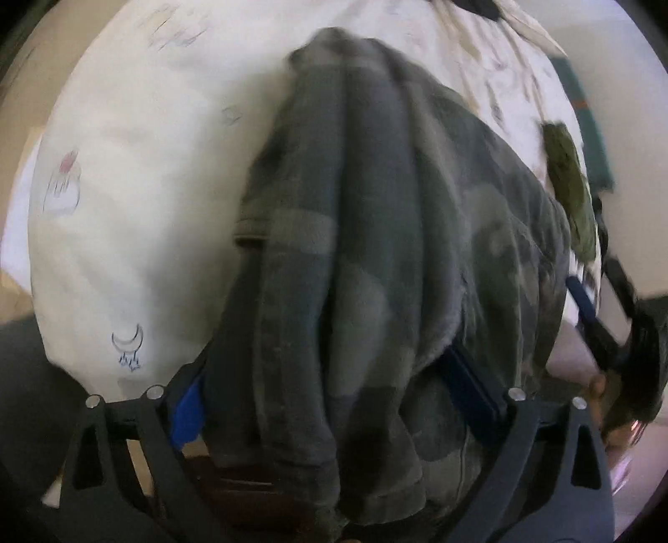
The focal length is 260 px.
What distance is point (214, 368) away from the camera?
0.262 feet

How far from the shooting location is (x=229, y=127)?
0.389ft

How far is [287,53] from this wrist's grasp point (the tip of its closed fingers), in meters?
0.189

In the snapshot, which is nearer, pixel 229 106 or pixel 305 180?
pixel 305 180

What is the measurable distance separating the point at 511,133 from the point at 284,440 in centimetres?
48.2

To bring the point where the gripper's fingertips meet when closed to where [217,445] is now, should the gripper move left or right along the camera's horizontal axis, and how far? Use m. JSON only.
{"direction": "left", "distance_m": 0.046}

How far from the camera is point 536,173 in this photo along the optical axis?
1.114ft

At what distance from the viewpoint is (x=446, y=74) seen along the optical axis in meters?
0.232

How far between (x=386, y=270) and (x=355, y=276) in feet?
0.035

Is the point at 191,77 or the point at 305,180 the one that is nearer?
the point at 305,180

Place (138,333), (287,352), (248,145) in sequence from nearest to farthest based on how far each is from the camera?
1. (287,352)
2. (138,333)
3. (248,145)

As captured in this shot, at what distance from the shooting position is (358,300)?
7.3 cm

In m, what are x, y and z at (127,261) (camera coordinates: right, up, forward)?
(-0.102, 0.003, 0.096)

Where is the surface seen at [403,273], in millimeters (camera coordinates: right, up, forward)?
(22, -2, 80)

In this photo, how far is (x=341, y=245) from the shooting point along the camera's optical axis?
7.6cm

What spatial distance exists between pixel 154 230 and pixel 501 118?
1.517 ft

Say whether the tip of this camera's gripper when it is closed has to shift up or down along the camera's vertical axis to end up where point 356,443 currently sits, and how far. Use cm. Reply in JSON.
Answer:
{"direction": "down", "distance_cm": 2.7}

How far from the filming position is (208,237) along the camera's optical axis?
11.7cm

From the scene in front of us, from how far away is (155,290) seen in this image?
103 mm

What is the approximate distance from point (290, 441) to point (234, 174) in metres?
0.123

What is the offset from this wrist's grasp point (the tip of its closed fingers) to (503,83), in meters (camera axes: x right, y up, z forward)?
(0.327, 0.394, 0.188)

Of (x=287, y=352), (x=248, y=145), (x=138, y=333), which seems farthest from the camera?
(x=248, y=145)

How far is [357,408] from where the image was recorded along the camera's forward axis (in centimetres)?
7.4

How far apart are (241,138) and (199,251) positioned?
0.216 ft

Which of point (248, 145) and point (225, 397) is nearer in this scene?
point (225, 397)

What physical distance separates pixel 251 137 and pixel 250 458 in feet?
0.512

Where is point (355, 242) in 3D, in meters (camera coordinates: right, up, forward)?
(0.006, 0.008, 0.075)
